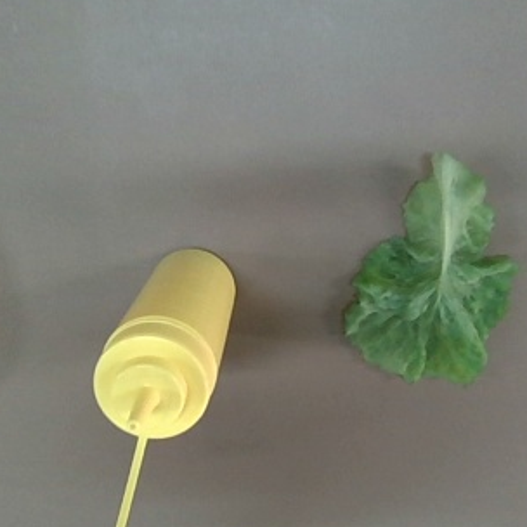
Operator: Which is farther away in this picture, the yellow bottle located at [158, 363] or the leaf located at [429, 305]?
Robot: the leaf
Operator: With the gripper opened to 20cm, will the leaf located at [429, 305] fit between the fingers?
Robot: yes
